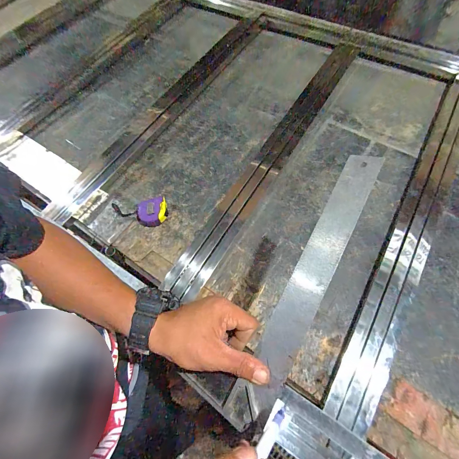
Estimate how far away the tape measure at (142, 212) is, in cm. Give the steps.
Opposite edges: (115, 212), (167, 205)
Physical size ≈ 13.5 cm
Size in pixels = √((167 − 115)² + (212 − 205)²) = 52 px
Focal length ≈ 260 px
Distance from the camera = focal length × physical size ÷ size in pixels = 260 × 13.5 ÷ 52 = 67.5 cm
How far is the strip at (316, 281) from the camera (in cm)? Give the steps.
Opposite edges: (374, 157), (252, 416)
Physical size ≈ 33.1 cm
Size in pixels = √((374 − 252)² + (416 − 157)²) = 286 px
Distance from the camera = focal length × physical size ÷ size in pixels = 260 × 33.1 ÷ 286 = 30.1 cm
